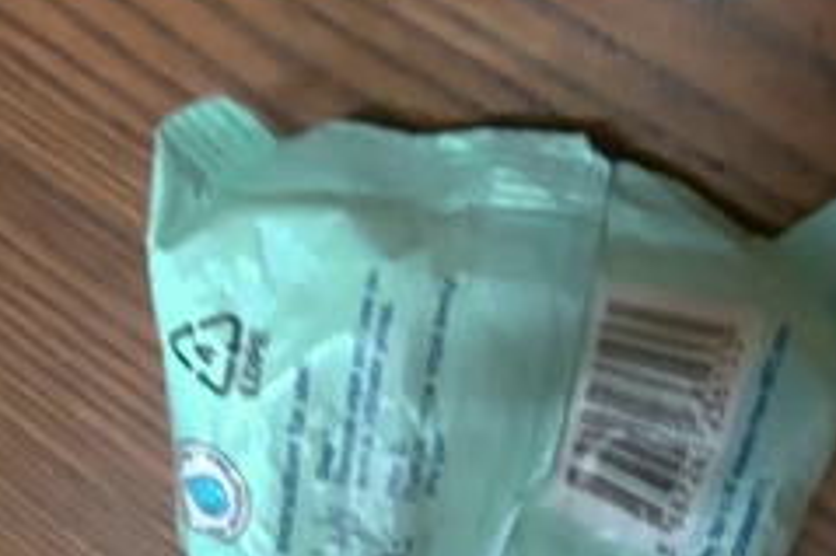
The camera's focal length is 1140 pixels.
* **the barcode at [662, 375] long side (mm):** 24
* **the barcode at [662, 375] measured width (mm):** 15
